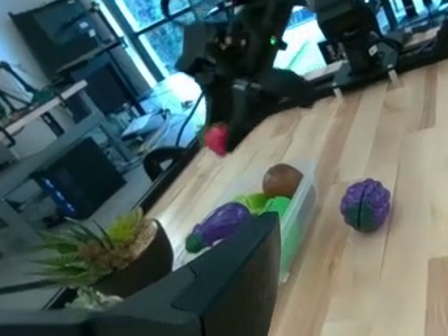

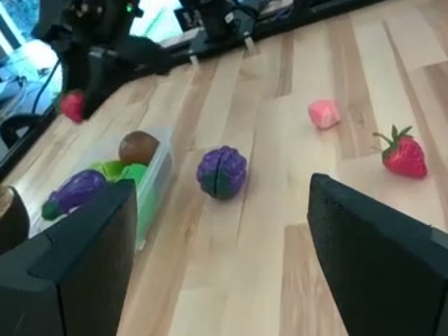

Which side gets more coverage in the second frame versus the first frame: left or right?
right

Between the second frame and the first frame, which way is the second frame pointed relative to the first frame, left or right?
right

